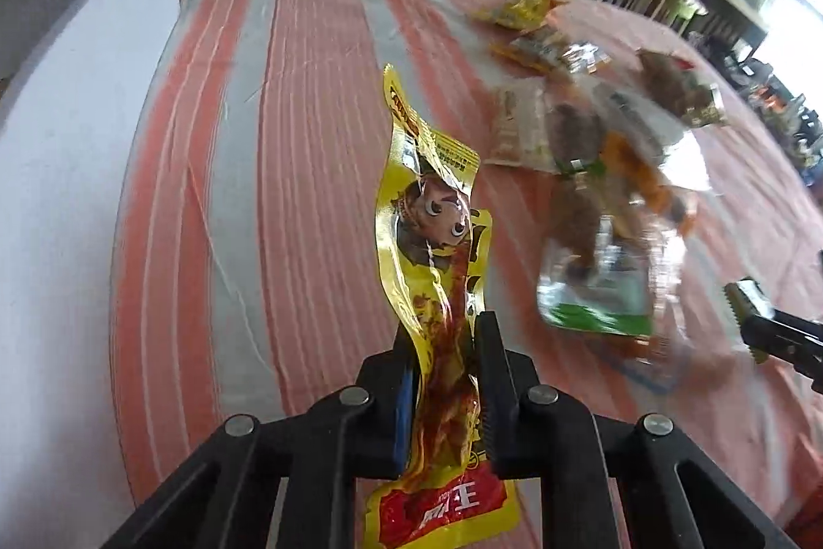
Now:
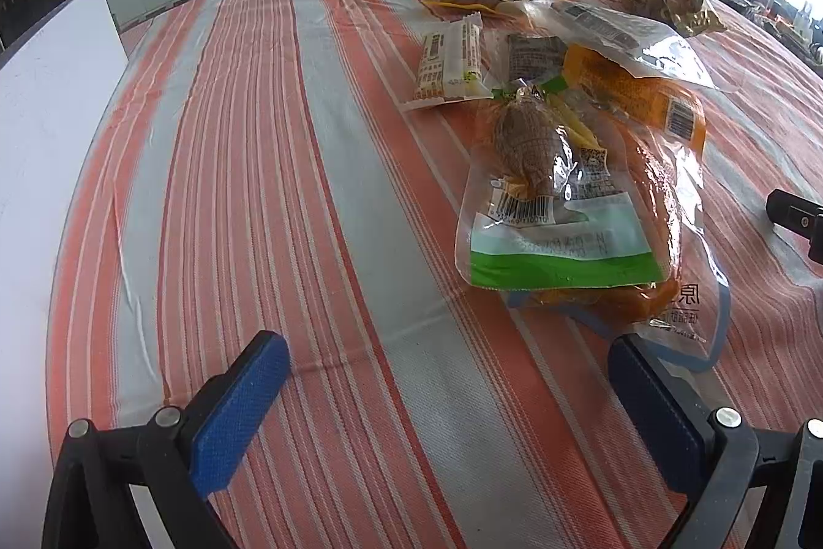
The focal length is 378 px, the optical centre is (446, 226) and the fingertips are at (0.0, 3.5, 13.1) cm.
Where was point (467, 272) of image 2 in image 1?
[543, 314]
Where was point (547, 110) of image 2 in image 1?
[598, 199]
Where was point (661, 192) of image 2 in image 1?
[656, 270]
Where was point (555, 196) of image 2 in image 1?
[597, 267]
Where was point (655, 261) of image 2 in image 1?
[649, 321]
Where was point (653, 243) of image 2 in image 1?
[648, 308]
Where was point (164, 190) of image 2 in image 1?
[254, 184]
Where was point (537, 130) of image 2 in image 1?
[594, 217]
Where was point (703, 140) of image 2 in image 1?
[689, 228]
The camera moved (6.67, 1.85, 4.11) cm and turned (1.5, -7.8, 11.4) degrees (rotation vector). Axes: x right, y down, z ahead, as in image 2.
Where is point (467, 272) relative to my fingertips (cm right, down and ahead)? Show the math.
Match in image 1: (543, 314)
Lens distortion: small
Corrected for the turn = (543, 314) rotated by (-1.5, 7.8, -11.4) degrees = (618, 302)
Disparity in x = 618 - 467 = 151 px
Pixels from centre = 618 - 446 = 172 px
Depth = (focal length * move right - pixels from centre * move ahead) / disparity = (378 * 6.67 - 172 * 4.11) / 151 = (2521.26 - 706.92) / 151 = 1814.34 / 151 = 12.0 cm
Right of the camera = (x - centre x) * depth / focal length = (467 - 446) * 12.0 / 378 = 0.7 cm
Down from the camera = (y - centre y) * depth / focal length = (272 - 226) * 12.0 / 378 = 1.5 cm
From the fingertips = (right, down, depth) - fingertips = (0.7, 1.5, 12.0) - (0.0, 3.5, 13.1) = (0.7, -2.0, -1.1) cm
If I closed now, would that point be between the fingertips? no
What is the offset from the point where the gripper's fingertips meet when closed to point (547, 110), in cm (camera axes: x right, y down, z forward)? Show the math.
Match in image 1: (598, 199)
Lens distortion: small
Corrected for the turn = (598, 199) rotated by (-1.5, 7.8, -11.4) degrees = (653, 171)
Disparity in x = 653 - 547 = 106 px
Pixels from centre = 653 - 446 = 207 px
Depth = (focal length * move right - pixels from centre * move ahead) / disparity = (378 * 6.67 - 207 * 4.11) / 106 = (2521.26 - 850.77) / 106 = 1670.49 / 106 = 15.8 cm
Right of the camera ≈ 4.5 cm
Down from the camera ≈ -5.1 cm
From the fingertips = (right, down, depth) - fingertips = (4.5, -5.1, 15.8) - (0.0, 3.5, 13.1) = (4.5, -8.6, 2.7) cm
If I closed now, would that point be between the fingertips? no
